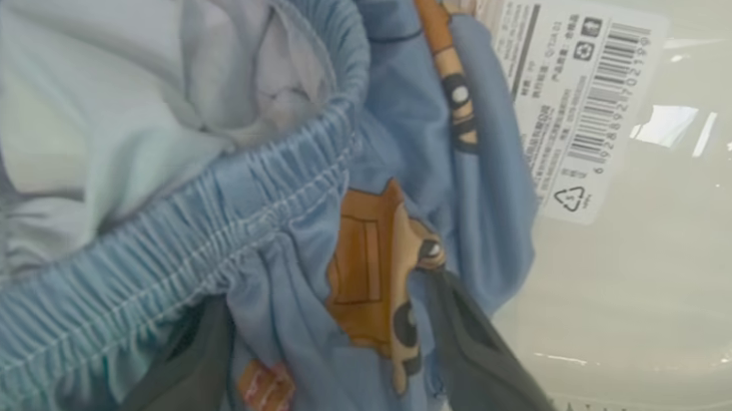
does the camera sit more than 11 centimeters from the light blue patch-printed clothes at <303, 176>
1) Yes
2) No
2) No
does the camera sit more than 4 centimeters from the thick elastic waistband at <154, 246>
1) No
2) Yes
2) Yes
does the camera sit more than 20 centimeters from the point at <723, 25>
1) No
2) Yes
1) No
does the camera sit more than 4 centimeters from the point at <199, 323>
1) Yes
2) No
1) Yes
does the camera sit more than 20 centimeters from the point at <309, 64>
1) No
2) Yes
1) No
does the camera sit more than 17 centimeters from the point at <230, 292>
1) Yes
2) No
2) No
